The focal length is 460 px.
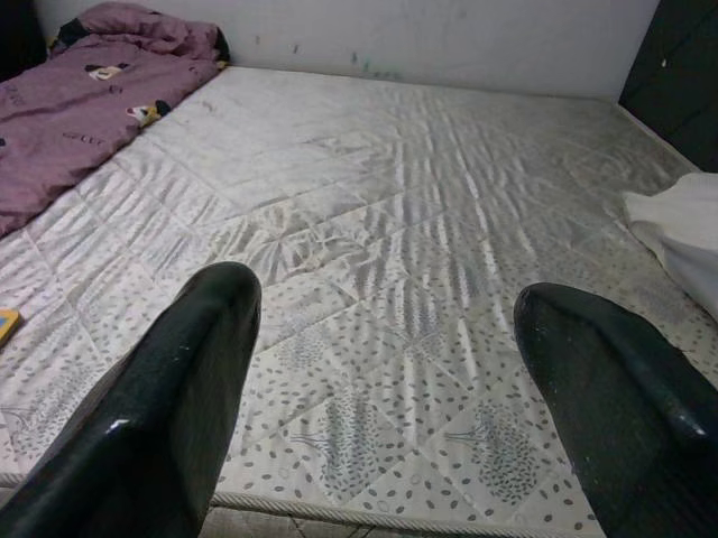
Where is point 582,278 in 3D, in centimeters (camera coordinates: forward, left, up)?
(69.6, -34.1, -1.8)

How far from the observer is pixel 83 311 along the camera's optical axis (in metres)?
0.566

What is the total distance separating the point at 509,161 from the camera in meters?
1.018

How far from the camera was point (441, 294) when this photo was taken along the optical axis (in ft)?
2.082

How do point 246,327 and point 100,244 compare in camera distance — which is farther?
point 100,244

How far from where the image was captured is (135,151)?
0.919 metres

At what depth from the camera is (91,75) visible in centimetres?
117.2

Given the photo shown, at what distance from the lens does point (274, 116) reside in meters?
1.119

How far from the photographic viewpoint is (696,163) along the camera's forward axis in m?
1.070

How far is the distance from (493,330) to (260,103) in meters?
0.893

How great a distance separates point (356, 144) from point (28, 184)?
0.622 meters

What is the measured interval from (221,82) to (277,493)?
118.7 centimetres

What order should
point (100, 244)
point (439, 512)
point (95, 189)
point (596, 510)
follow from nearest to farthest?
point (596, 510) < point (439, 512) < point (100, 244) < point (95, 189)

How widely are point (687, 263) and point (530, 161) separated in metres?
0.436

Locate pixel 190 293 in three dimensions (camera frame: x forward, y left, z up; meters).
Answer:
(0.084, 0.032, -0.005)

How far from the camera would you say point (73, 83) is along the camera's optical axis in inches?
44.04

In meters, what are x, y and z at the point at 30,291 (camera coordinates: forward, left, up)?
(0.588, 0.428, -0.033)

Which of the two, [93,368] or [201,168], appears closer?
[93,368]

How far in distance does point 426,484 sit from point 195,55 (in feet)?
4.342

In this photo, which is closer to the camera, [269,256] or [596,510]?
[596,510]

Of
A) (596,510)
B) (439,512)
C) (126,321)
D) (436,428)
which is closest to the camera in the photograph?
(596,510)

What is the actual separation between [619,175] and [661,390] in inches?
44.01

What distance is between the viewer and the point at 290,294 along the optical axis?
0.612 meters
